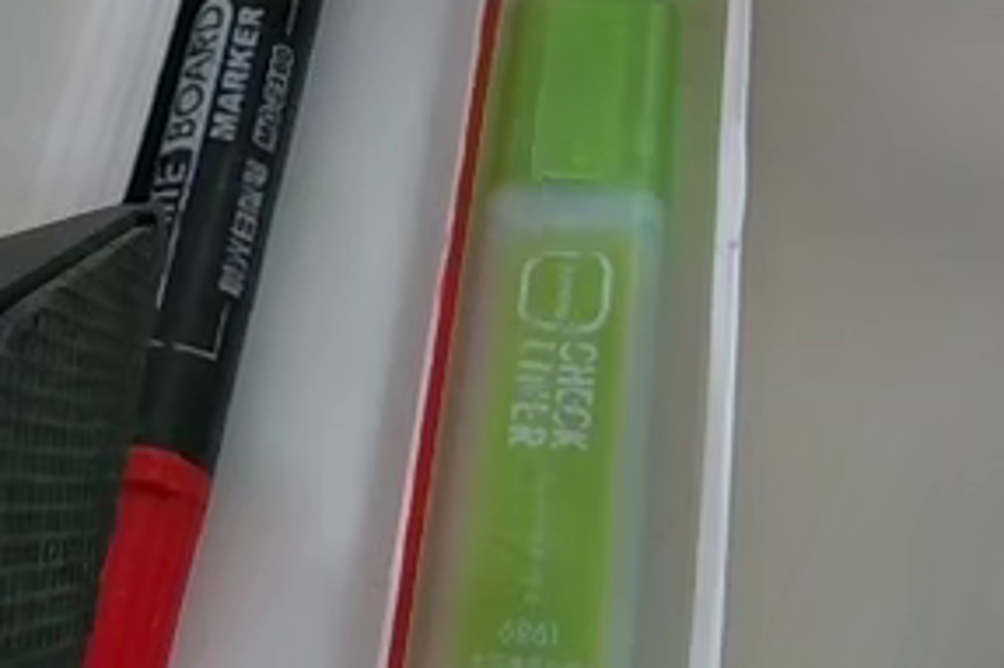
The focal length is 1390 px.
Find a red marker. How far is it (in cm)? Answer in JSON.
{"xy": [236, 99], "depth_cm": 18.9}
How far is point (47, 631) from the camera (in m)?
0.08
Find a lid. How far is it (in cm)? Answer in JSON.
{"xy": [592, 47], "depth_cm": 19.7}
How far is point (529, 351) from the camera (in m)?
0.18
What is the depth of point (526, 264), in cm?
18.5
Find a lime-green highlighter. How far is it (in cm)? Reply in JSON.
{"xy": [561, 292], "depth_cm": 18.2}
